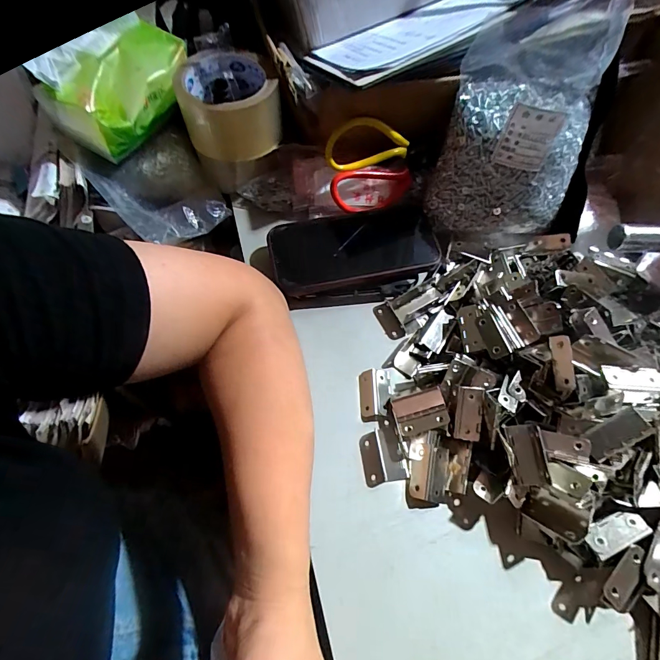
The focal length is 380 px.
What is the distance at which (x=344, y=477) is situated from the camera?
30.4 cm

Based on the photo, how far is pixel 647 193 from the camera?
392mm

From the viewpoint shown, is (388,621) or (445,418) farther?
(445,418)

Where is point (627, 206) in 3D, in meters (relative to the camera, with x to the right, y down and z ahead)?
(0.317, -0.131, 0.407)

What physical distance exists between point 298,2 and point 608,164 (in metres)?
0.345

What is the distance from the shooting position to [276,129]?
362 millimetres

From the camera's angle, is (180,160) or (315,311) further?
(180,160)

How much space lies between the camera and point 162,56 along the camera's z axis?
1.187ft

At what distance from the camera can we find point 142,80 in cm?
36.0

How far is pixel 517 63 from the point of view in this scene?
33.3 cm

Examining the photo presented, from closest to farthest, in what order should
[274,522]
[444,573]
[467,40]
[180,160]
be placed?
[274,522] < [444,573] < [467,40] < [180,160]

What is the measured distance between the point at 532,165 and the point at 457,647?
375 millimetres

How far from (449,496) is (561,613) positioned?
0.337 feet

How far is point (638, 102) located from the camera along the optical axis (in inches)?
15.14

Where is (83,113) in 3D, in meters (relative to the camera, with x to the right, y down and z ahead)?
(-0.221, -0.194, 0.343)

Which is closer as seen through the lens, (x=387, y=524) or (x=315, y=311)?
(x=387, y=524)

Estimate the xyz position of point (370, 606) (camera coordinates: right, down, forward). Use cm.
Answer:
(2.8, 19.1, 26.5)

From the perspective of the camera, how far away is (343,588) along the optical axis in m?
0.271

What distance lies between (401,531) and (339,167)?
1.071ft

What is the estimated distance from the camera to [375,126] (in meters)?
0.366

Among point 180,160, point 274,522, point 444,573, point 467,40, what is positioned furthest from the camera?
point 180,160

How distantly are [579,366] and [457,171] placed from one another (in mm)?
203

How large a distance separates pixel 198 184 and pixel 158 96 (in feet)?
0.286
